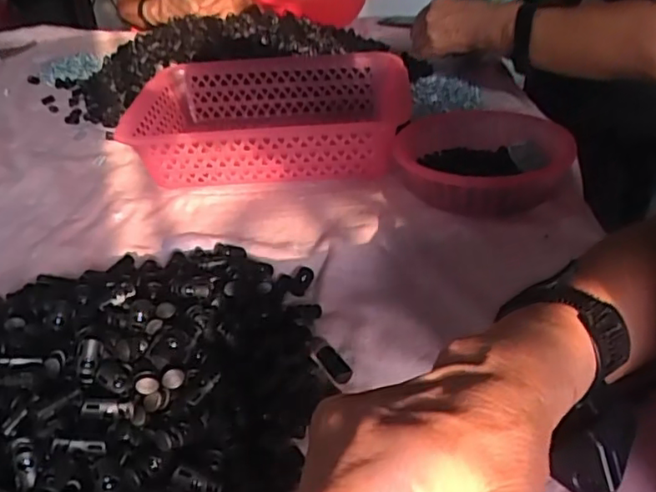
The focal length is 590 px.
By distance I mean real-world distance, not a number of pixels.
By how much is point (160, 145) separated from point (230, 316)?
0.249 meters

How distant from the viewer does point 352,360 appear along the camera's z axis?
40.6 centimetres

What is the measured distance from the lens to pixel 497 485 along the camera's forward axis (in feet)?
0.662

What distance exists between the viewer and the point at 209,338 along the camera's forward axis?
1.267ft

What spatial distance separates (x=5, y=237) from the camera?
58.2 cm

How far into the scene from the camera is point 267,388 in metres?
0.358

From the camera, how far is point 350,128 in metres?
0.574

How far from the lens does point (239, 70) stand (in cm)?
73.3

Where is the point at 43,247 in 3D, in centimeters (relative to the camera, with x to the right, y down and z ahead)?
(-26.0, 0.1, 54.4)

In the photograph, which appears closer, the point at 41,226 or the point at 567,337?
the point at 567,337

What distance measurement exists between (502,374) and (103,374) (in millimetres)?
219

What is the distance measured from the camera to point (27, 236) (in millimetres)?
573

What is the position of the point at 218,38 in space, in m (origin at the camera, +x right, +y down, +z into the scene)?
(-0.161, -0.304, 0.872)

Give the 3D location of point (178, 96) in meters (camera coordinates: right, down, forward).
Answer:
(-0.186, -0.186, 0.736)

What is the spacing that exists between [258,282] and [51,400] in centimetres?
18.6

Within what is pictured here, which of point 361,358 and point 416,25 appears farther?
point 416,25

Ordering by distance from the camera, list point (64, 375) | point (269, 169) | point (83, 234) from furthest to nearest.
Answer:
point (269, 169), point (83, 234), point (64, 375)

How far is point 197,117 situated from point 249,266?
33.7 cm

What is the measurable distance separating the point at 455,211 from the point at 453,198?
16 millimetres

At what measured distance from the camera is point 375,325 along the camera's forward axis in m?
0.436

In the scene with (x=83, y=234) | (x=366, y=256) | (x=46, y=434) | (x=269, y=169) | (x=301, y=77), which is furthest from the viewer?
(x=301, y=77)

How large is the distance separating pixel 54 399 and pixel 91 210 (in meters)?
0.320

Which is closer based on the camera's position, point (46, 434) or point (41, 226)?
point (46, 434)
